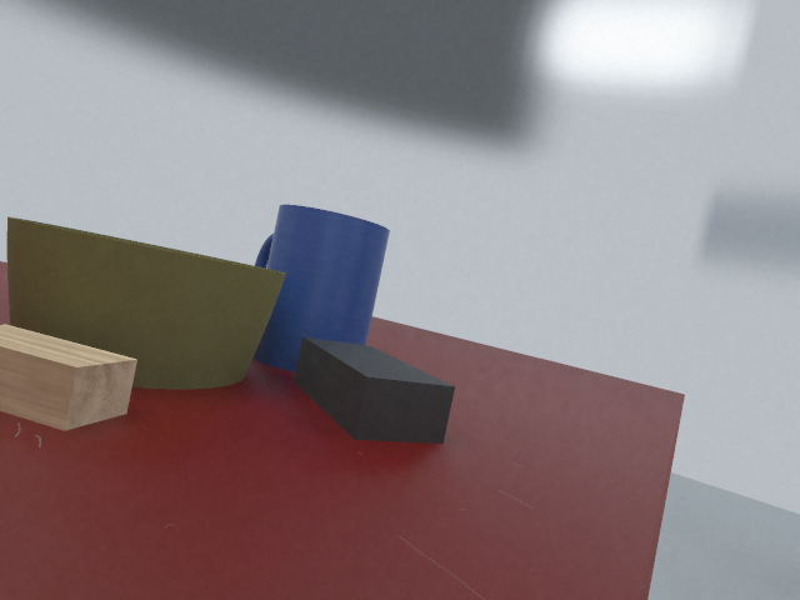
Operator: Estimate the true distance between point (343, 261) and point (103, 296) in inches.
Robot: 6 inches
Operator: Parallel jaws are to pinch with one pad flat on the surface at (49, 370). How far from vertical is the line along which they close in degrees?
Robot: 90 degrees
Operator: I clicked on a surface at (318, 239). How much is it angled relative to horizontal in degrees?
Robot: 90 degrees
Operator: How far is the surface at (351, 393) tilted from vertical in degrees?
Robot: 0 degrees
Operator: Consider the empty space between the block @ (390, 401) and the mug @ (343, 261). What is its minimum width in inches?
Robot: 1 inch
